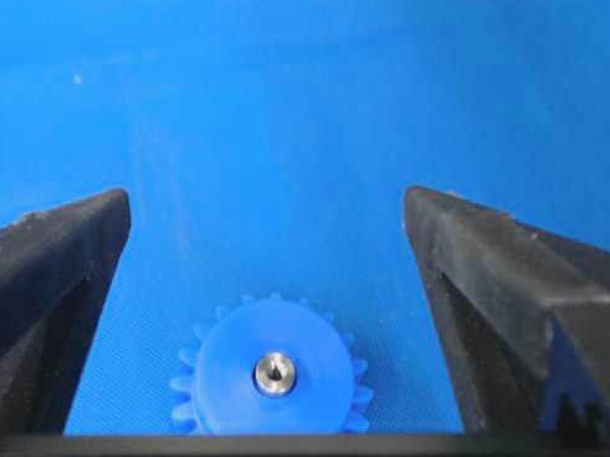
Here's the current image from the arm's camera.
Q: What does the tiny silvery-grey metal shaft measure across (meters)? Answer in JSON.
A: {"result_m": 0.014}
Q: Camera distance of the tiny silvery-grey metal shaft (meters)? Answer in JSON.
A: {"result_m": 0.238}
